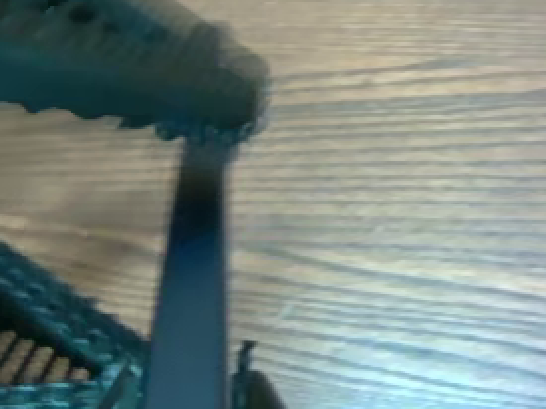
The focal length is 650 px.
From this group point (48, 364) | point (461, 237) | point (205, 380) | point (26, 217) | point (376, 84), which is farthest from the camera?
point (376, 84)

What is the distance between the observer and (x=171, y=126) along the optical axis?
0.080 m

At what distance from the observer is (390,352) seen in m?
0.262

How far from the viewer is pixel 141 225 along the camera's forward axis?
0.989ft

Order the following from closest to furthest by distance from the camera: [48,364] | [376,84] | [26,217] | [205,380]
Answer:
[205,380] < [48,364] < [26,217] < [376,84]

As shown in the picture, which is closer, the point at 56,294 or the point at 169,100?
the point at 169,100

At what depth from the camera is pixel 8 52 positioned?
69 millimetres

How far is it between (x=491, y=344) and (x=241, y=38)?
208 mm

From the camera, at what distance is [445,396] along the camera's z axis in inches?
9.92

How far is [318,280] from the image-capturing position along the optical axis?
281mm

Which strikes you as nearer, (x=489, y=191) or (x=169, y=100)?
(x=169, y=100)

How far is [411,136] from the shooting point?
12.54 inches

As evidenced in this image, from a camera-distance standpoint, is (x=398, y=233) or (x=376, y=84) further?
(x=376, y=84)

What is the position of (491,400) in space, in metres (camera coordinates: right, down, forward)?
(0.080, 0.072, 0.250)

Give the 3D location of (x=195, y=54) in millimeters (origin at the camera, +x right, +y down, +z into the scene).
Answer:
(-10, -20, 85)

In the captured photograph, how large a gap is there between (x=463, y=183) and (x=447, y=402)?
0.100 meters

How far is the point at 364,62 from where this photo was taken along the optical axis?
0.347 m

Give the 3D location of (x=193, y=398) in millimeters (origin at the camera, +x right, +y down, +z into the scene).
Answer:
(-9, 22, 74)

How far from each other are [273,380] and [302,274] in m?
0.047

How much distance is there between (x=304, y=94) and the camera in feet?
1.111

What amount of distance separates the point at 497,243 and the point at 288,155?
10.1 cm

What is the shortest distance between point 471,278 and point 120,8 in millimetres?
221

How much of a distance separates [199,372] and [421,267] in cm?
21.6
